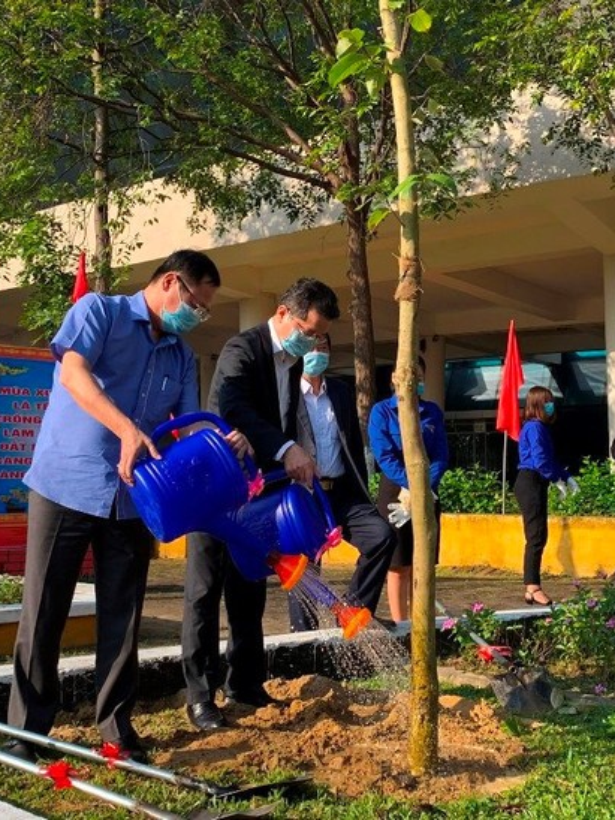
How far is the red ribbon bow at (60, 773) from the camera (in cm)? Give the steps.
Endpoints: (44, 773), (77, 773)
Physical size ≈ 8.2 cm
Size in pixels = 77 − 44 = 33 px
Focal length ≈ 1150 px
Distance from the camera = focal length × physical size ÷ size in pixels = 1150 × 8.2 ÷ 33 = 285.8 cm
